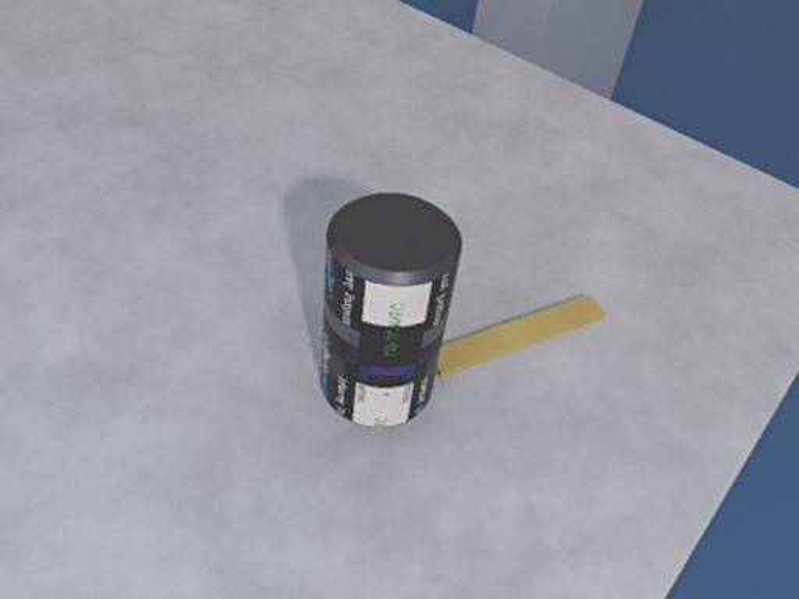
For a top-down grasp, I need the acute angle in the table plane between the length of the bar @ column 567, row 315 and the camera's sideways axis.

28 deg

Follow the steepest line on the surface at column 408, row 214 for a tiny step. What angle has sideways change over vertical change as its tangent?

90 deg

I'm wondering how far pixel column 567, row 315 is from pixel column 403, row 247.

18 centimeters

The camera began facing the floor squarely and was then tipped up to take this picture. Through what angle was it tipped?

44 deg

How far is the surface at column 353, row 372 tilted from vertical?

0 deg

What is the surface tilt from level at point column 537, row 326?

1 deg

